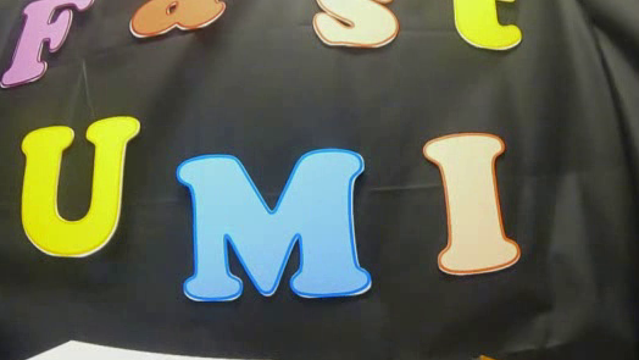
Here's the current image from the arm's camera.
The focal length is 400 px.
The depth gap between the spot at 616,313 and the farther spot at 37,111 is 0.11 m.
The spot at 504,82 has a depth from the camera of 0.74 m.
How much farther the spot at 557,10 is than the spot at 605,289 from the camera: 0.16 m.
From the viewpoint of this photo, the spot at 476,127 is 0.72 m away.
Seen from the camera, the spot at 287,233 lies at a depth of 0.69 m.
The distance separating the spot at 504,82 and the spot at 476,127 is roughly 0.15 m.
